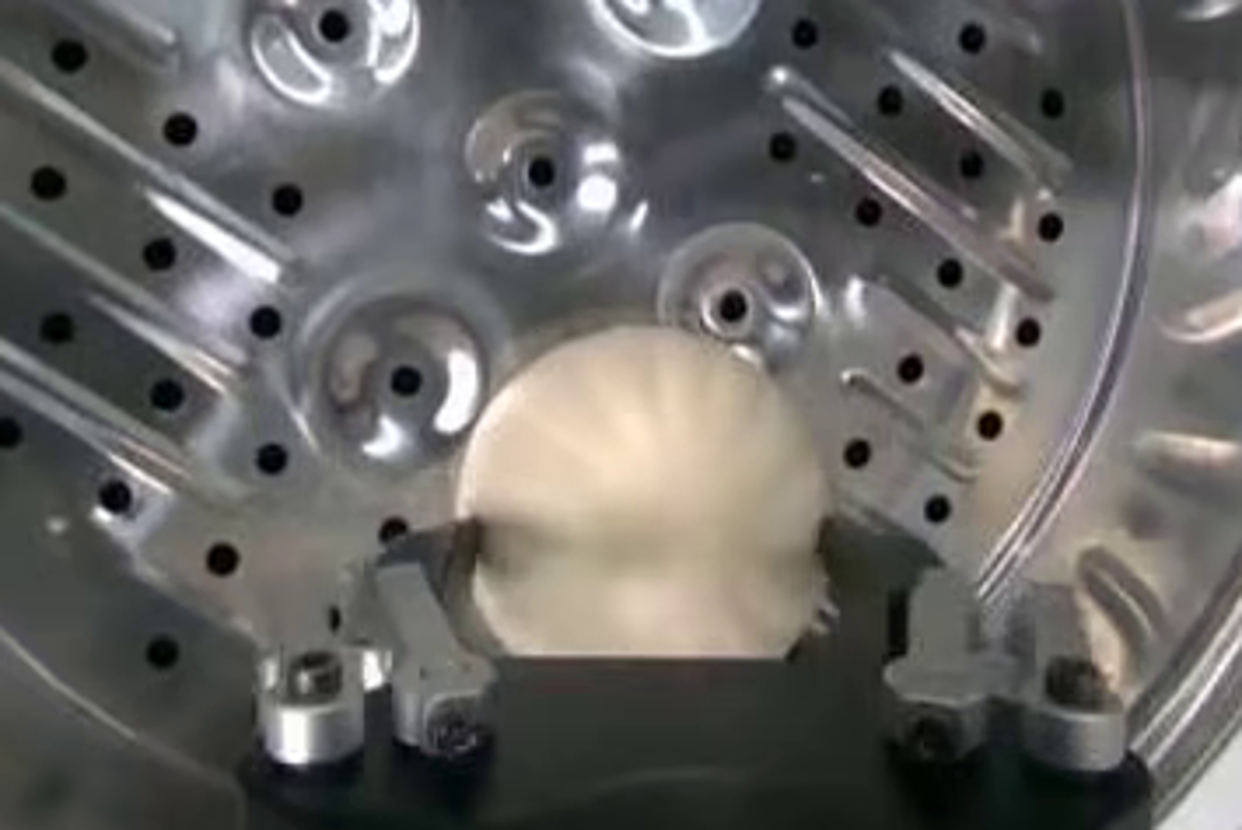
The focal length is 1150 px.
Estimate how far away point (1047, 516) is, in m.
0.255
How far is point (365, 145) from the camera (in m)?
0.230
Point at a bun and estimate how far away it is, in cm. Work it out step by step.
Position in the image: (634, 492)
Edge pixels: (456, 492), (827, 492)
Size in pixels = 827 − 456 = 371 px
True size ≈ 7.7 cm
Depth = focal length × true size ÷ size in pixels = 1150 × 7.7 ÷ 371 = 23.9 cm
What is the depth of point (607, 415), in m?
0.235
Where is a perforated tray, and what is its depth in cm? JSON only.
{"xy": [519, 15], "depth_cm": 23.4}
